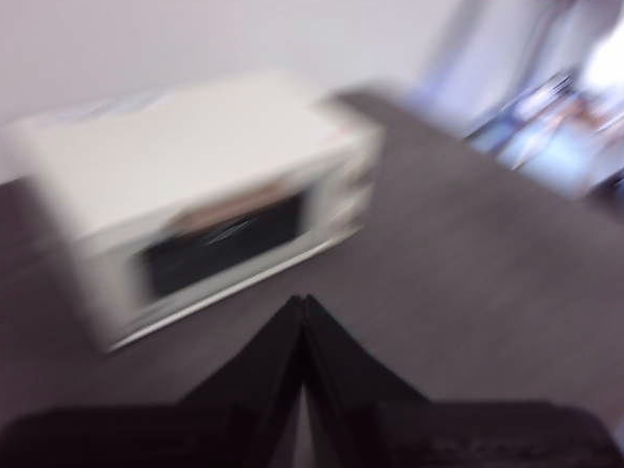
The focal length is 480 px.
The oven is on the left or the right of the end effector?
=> For the oven, it's left.
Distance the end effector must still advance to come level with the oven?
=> That'd be 34.7cm.
